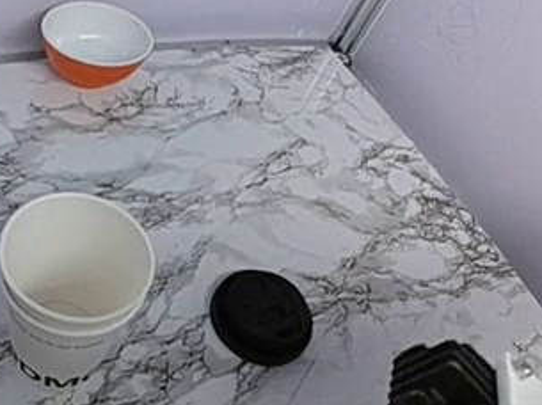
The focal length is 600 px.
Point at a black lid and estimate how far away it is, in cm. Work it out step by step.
Location: (260, 313)
Endpoints: (224, 280), (298, 354)
Span in the image = √((298 - 224)² + (354 - 280)²) = 105 px
Real span ≈ 8.7 cm
Distance from the camera = focal length × real span / span in the image = 600 × 8.7 / 105 = 49.7 cm
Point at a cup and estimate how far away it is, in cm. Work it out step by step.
Location: (73, 254)
Endpoints: (66, 194), (92, 368)
Span in the image = √((92 - 66)² + (368 - 194)²) = 176 px
Real span ≈ 10.8 cm
Distance from the camera = focal length × real span / span in the image = 600 × 10.8 / 176 = 36.8 cm
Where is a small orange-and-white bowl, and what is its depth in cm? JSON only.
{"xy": [98, 45], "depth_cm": 60.4}
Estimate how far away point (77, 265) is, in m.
0.357
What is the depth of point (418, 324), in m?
0.577
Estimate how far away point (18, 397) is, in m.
0.382
